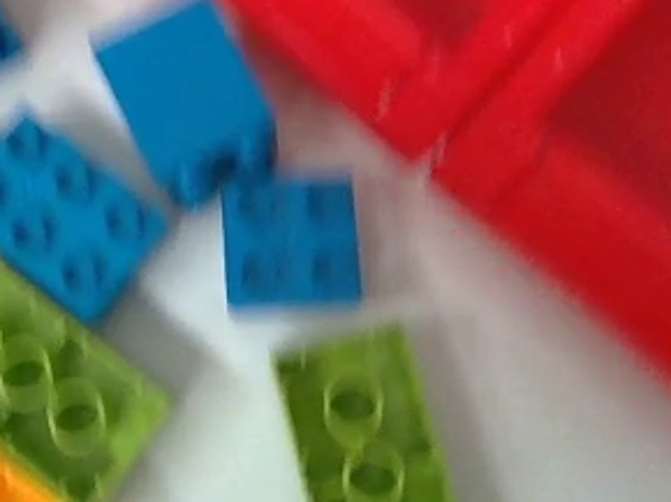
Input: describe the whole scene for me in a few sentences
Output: several blue and green toy building bricks are scattered on a white surface, with a bit of something orange-yellow poking in at the bottom left corner. a large red plastic object fills the upper right. the picture is fairly blurry and taken from close up.
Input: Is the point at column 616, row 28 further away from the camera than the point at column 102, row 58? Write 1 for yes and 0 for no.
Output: 0
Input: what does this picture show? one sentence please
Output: a blurry close-up of blue and green toy bricks on a white surface next to a big red plastic object, with a bit of orange-yellow in the corner.
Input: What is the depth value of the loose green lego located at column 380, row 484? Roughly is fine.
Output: ~208 millimetres
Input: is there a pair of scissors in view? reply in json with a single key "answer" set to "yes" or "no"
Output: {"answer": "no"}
